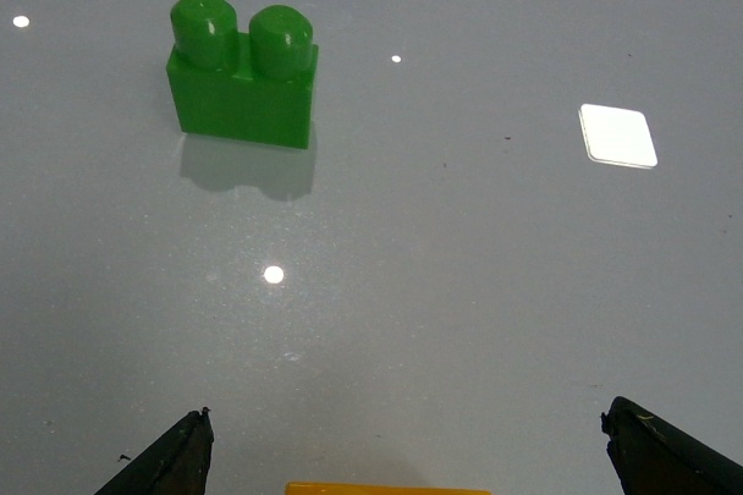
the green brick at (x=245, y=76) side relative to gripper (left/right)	Left.
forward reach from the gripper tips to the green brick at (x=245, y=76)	14.9 cm.
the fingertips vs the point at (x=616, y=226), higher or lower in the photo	Lower.
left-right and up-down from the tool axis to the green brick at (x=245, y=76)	Left by 5.4 cm, up by 4.9 cm.
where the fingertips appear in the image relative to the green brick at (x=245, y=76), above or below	Below.
